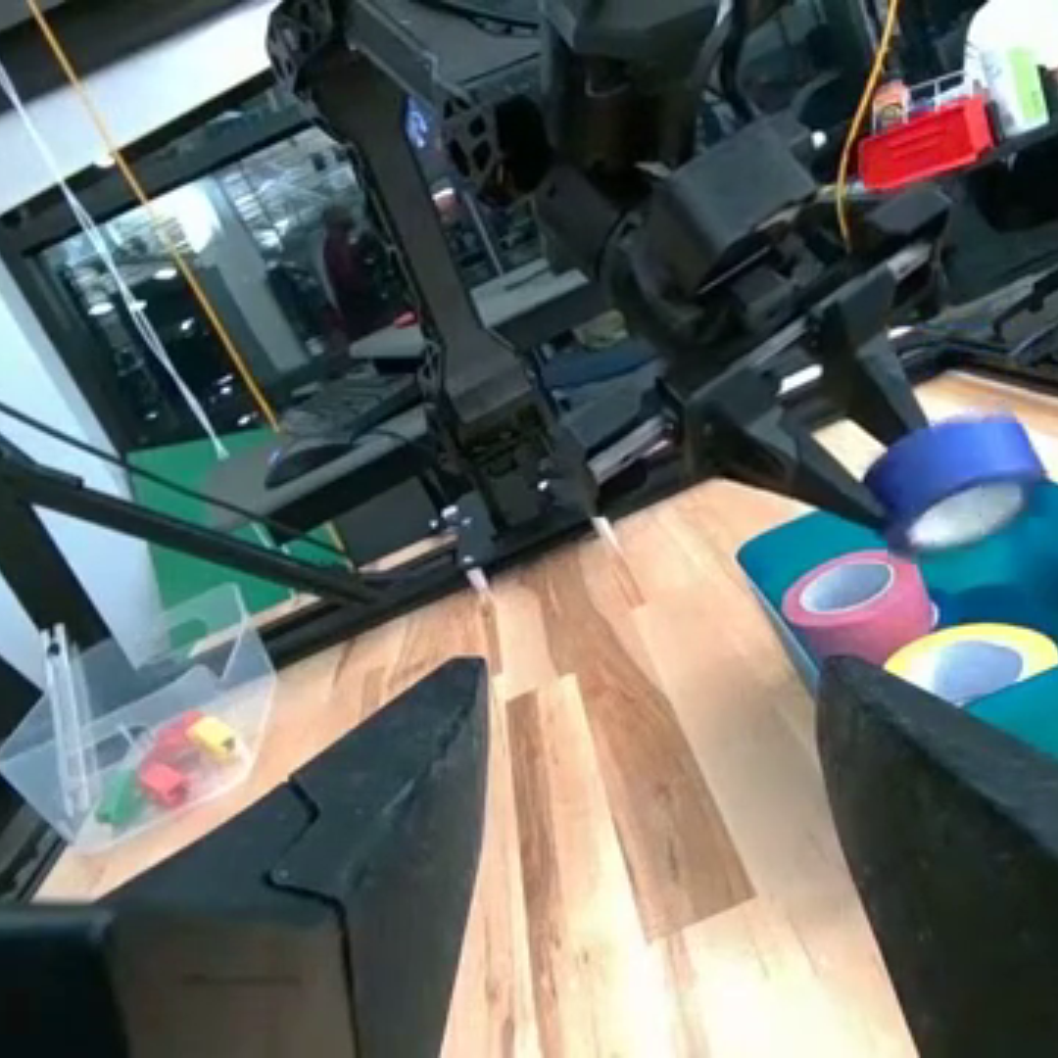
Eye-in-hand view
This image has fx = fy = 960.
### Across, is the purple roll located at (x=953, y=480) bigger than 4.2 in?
no

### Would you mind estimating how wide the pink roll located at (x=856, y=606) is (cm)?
5.0 cm

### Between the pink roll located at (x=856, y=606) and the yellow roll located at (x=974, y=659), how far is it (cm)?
4.5 cm

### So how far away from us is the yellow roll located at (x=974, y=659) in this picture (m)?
0.334 m

